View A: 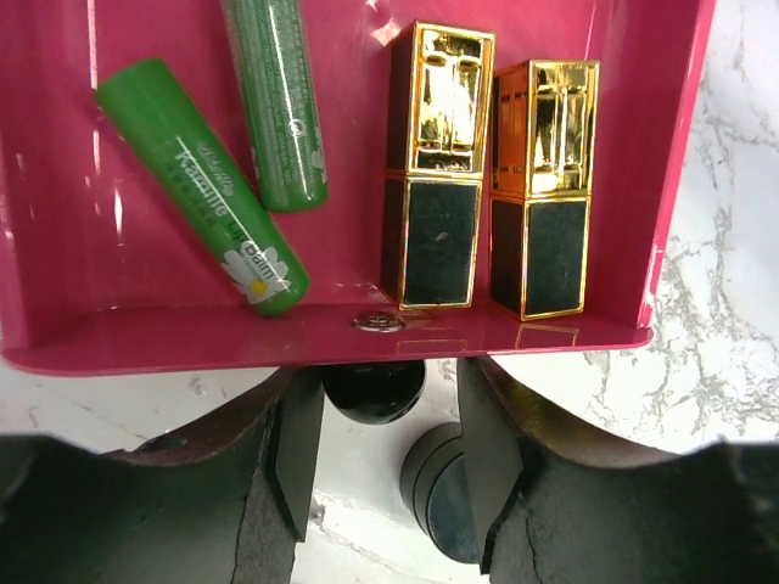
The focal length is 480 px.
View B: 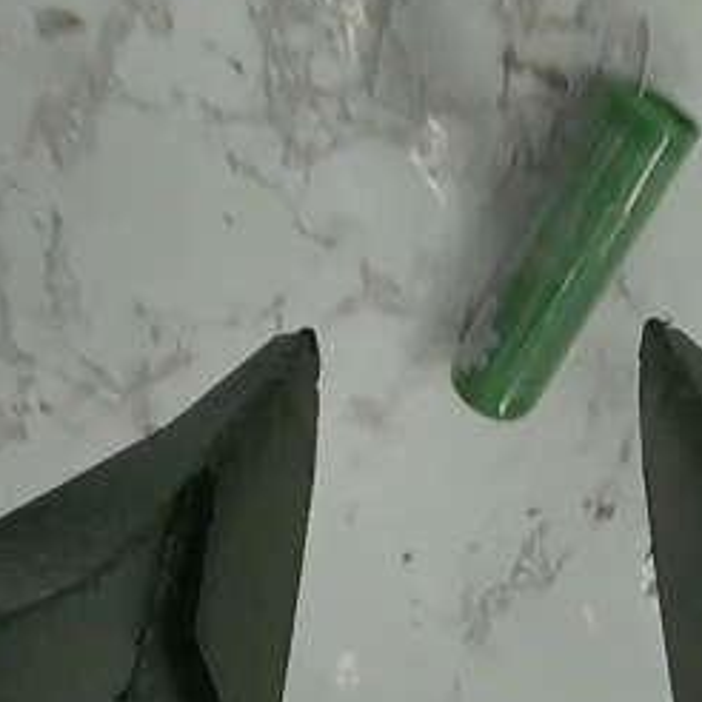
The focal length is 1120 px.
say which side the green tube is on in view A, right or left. left
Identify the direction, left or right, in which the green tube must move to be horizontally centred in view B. left
